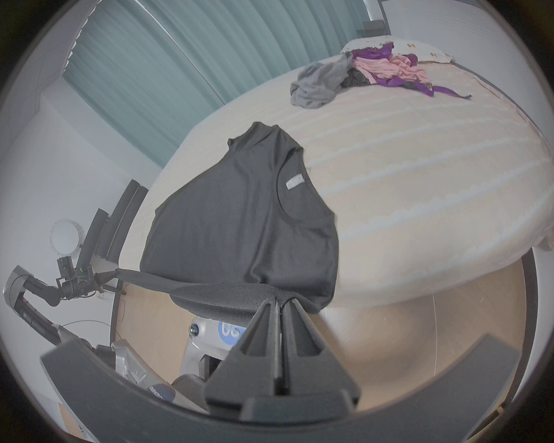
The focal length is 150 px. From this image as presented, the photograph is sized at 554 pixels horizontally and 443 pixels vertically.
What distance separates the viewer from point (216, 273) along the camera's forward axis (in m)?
0.239

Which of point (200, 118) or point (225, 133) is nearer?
point (225, 133)

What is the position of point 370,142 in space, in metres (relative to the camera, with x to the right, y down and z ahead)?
(0.170, -0.144, 0.225)

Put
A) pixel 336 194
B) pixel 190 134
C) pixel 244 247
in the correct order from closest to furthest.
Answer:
pixel 336 194 → pixel 244 247 → pixel 190 134

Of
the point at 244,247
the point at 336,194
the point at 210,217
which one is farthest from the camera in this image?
the point at 210,217

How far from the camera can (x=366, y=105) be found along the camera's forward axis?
276 mm

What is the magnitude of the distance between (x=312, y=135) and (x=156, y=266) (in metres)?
0.523

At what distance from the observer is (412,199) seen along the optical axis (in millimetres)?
153

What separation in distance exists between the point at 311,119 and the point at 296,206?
0.872 ft

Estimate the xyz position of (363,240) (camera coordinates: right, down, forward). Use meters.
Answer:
(0.106, 0.023, 0.165)

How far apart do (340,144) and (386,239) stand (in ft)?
0.649

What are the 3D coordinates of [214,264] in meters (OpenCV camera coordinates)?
(-0.113, 0.077, 0.252)

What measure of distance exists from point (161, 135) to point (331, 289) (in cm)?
259.9

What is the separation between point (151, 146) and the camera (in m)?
1.747

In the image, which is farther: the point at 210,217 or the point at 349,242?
the point at 210,217

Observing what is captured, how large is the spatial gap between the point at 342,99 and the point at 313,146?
23.0cm

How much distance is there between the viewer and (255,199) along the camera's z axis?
0.913 ft

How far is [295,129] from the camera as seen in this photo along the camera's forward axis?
34.2cm

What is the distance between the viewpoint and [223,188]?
13.74 inches

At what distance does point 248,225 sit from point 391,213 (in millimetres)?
218

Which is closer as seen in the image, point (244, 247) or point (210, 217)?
point (244, 247)

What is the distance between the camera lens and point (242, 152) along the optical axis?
388 millimetres

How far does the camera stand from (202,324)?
1.250 ft
